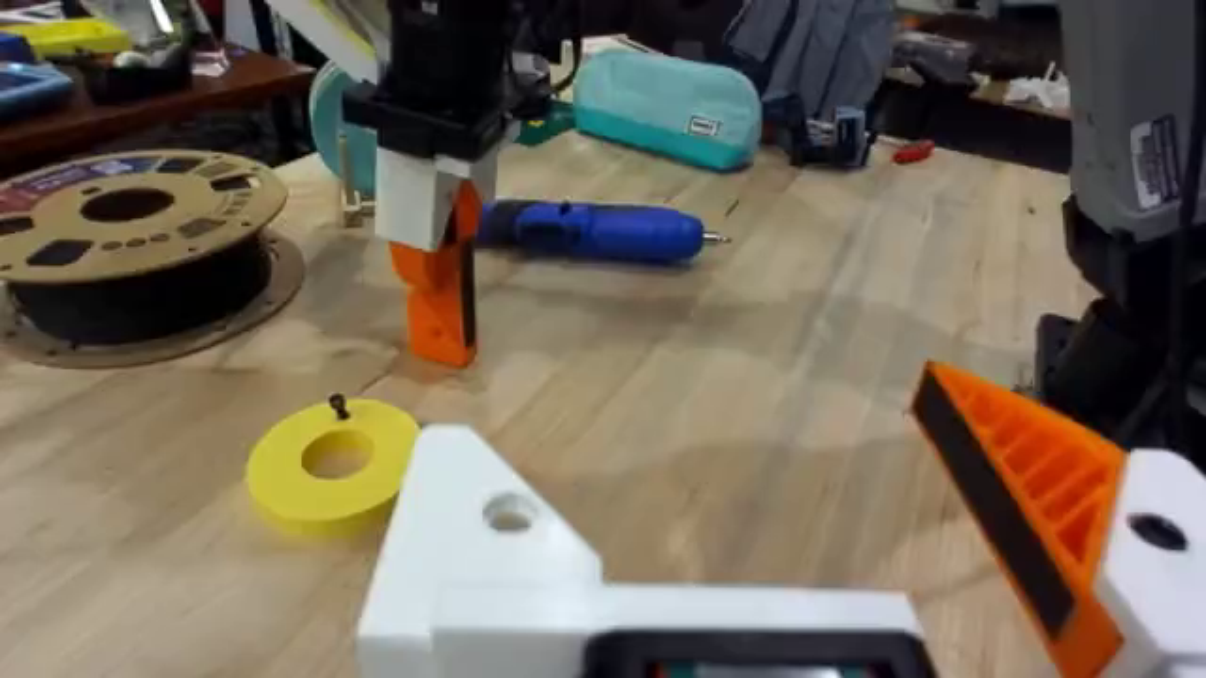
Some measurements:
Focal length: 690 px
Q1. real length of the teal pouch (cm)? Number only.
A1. 22.8

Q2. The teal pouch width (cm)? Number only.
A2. 10.2

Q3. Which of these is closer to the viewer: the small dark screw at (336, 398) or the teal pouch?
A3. small dark screw

